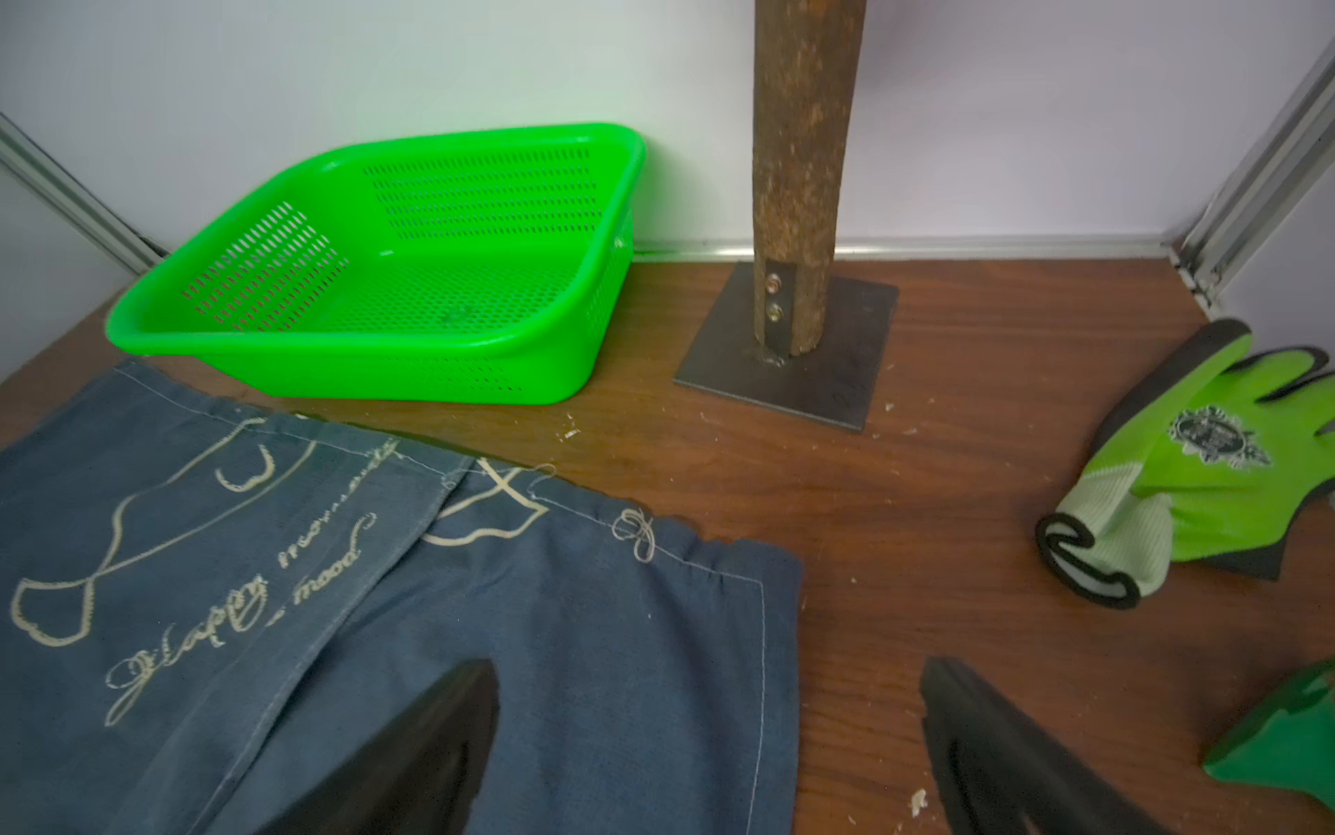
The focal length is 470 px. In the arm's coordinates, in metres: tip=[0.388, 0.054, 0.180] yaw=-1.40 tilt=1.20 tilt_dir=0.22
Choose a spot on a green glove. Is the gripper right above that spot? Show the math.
Green glove: at (1212, 459)
Going straight down, the gripper lands at: (726, 789)
Error right in the picture ≈ 0.273 m
Error up in the picture ≈ 0.129 m
Picture right, in the arm's axes = (cos(yaw), sin(yaw)) = (cos(-1.40), sin(-1.40)) = (0.170, -0.985)
Picture up, in the arm's axes = (-sin(yaw), cos(yaw)) = (0.985, 0.170)
Move = error right × picture right + error up × picture up = 0.273 × (0.170, -0.985) + 0.129 × (0.985, 0.170) = (0.173, -0.247) m
Goal = tip + move = (0.388, 0.054) + (0.173, -0.247) = (0.561, -0.193) m
Length of the move = √(0.173² + (-0.247)²) = 0.302 m
Lined up (within 0.02 m)? 0.302 ≥ 0.02, so no
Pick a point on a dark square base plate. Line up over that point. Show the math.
Dark square base plate: at (822, 384)
Going straight down, the gripper lands at: (726, 789)
Error right in the picture ≈ 0.087 m
Error up in the picture ≈ 0.221 m
Picture right, in the arm's axes = (cos(yaw), sin(yaw)) = (cos(-1.40), sin(-1.40)) = (0.170, -0.985)
Picture up, in the arm's axes = (-sin(yaw), cos(yaw)) = (0.985, 0.170)
Move = error right × picture right + error up × picture up = 0.087 × (0.170, -0.985) + 0.221 × (0.985, 0.170) = (0.232, -0.048) m
Goal = tip + move = (0.388, 0.054) + (0.232, -0.048) = (0.620, 0.006) m
Length of the move = √(0.232² + (-0.048)²) = 0.237 m
Lined up before the move (within 0.02 m)? 0.237 ≥ 0.02, so no
